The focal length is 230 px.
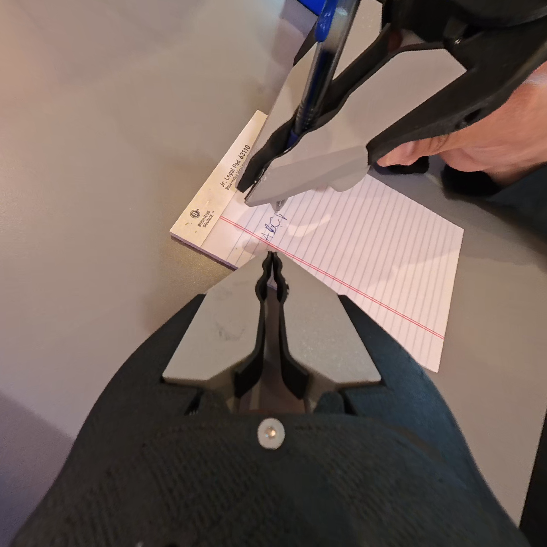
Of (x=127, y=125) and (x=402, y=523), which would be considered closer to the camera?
(x=402, y=523)

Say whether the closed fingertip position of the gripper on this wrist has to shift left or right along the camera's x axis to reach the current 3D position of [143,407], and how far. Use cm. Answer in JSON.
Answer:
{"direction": "left", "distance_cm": 3.2}

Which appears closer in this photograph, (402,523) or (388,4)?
(402,523)

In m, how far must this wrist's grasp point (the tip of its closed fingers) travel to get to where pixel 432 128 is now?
0.098

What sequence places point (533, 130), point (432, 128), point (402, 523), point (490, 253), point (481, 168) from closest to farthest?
1. point (402, 523)
2. point (432, 128)
3. point (533, 130)
4. point (481, 168)
5. point (490, 253)

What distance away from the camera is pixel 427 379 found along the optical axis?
0.065 meters

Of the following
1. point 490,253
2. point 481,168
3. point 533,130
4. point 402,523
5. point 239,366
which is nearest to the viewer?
point 402,523

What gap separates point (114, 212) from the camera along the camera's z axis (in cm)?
14.7

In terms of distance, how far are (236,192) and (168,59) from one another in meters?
0.131

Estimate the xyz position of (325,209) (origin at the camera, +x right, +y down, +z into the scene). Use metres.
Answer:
(0.041, -0.050, 0.180)

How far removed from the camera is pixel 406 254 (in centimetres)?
18.5

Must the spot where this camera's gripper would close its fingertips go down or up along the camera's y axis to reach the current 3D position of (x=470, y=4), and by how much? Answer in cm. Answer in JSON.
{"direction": "up", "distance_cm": 8.2}

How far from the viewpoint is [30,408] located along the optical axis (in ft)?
0.370

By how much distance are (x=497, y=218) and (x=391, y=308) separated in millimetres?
157

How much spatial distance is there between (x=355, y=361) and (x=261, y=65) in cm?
25.9

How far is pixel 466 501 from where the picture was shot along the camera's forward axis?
42 mm

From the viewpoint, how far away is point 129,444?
2.02 inches

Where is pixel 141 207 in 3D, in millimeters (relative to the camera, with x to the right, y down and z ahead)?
(-87, -43, 151)

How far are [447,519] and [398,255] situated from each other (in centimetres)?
17.0

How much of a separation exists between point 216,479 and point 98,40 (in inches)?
11.30

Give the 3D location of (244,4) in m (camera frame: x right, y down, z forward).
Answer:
(-0.029, -0.264, 0.226)

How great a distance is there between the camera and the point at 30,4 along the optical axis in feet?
0.571

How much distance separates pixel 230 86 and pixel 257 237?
140 millimetres

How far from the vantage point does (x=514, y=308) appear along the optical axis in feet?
0.639

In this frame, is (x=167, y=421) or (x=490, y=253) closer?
(x=167, y=421)

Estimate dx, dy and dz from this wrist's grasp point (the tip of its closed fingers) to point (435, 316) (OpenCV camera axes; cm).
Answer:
(12.4, 4.8, 2.3)

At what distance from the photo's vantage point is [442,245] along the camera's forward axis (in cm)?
19.6
